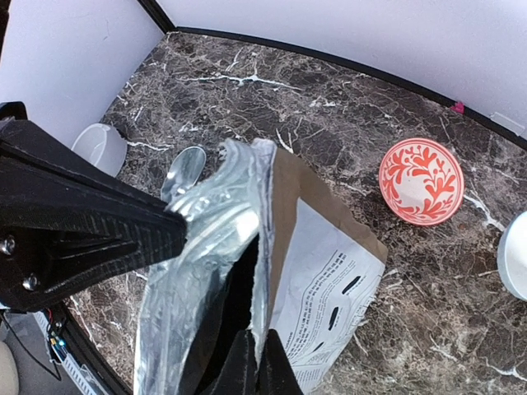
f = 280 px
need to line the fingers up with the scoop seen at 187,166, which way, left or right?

left

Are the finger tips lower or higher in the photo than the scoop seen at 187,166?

lower

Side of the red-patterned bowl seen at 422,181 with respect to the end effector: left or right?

right

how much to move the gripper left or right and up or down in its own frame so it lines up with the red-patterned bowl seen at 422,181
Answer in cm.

right 22.7; down 4.0

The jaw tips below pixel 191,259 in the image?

yes

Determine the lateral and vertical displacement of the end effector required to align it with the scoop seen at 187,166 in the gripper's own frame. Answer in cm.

left 10.7; down 5.2

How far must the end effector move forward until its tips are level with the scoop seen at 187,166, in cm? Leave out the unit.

34.2

